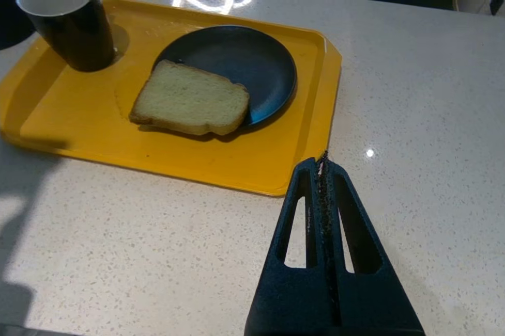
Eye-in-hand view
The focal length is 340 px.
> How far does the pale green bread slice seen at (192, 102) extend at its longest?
approx. 13.8 cm
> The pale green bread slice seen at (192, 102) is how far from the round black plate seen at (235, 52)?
approx. 13.1 cm
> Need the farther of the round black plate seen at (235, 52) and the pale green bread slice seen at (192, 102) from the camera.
the round black plate
